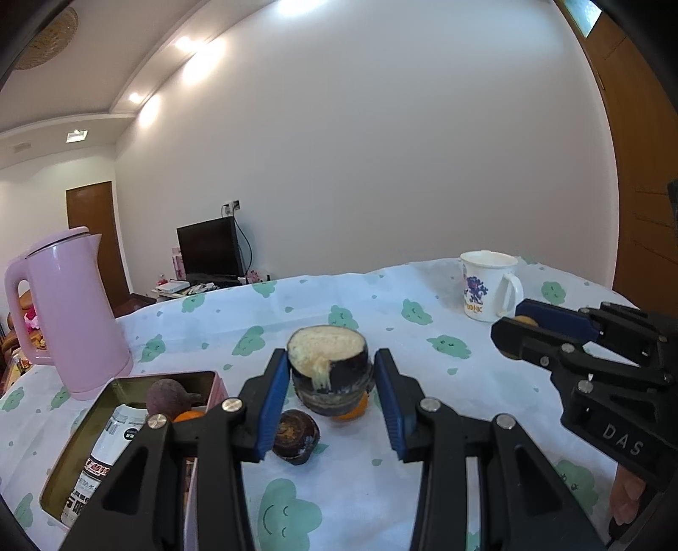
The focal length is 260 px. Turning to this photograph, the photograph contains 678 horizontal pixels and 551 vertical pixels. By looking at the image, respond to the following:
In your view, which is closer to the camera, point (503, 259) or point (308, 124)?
point (503, 259)

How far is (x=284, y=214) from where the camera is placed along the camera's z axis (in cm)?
159.9

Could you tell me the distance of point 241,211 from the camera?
175.3 centimetres

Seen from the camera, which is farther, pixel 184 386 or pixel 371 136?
pixel 371 136

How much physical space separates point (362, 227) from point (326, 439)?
1310 millimetres

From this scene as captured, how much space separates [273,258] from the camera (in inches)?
68.52

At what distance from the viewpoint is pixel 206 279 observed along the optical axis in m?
1.96

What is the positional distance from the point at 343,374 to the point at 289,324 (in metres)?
0.30

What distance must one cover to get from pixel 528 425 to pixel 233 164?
2.04 metres

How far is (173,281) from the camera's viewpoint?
211.1 cm

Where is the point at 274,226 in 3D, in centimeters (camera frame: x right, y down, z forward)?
(-38.2, -42.5, 165.8)

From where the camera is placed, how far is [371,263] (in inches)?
56.98

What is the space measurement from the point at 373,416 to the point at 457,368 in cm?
11.7

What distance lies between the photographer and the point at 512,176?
0.96 m

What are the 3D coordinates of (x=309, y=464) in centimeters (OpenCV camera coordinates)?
(-1.8, 13.8, 17.0)

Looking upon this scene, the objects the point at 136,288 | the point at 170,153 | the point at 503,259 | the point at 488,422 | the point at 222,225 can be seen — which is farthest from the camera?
the point at 136,288

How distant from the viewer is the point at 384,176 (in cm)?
126.0

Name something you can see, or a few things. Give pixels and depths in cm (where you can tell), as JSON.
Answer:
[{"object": "pink kettle", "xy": [68, 314]}, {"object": "dark round fruit", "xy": [295, 437], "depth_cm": 17.5}, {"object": "purple fruit", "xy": [168, 396], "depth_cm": 18.9}, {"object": "pink tin", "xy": [108, 394]}, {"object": "white printed mug", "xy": [487, 286], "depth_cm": 33.4}]
